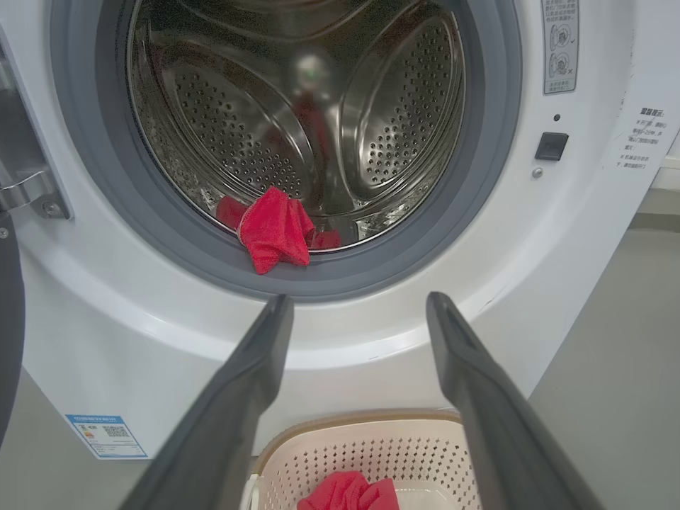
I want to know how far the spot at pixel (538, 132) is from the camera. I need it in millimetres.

It's roughly 254mm from the lens.

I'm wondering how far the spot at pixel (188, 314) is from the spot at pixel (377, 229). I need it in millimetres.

Straight line: 206mm.

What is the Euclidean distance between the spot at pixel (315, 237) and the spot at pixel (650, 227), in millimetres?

1281mm

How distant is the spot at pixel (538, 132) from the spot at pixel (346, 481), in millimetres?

They're about 416mm apart.

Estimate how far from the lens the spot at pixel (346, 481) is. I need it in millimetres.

404mm or so.

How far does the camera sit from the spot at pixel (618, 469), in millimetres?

Somewhere near 482mm.

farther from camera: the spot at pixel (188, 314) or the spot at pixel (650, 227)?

Looks like the spot at pixel (650, 227).

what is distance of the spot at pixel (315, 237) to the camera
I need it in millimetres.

Depth: 371mm.

